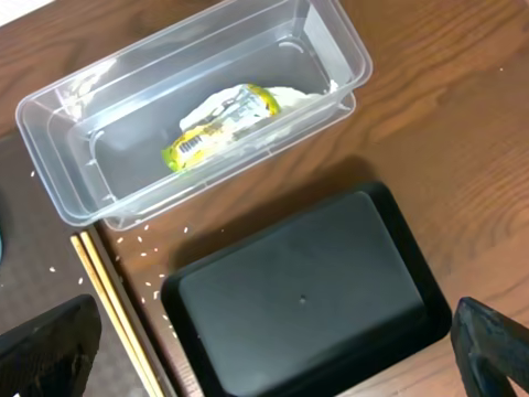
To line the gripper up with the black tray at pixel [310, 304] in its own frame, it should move 4.3 centimeters to the right and 20.9 centimeters down.
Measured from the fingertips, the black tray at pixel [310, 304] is 32.7 centimeters away.
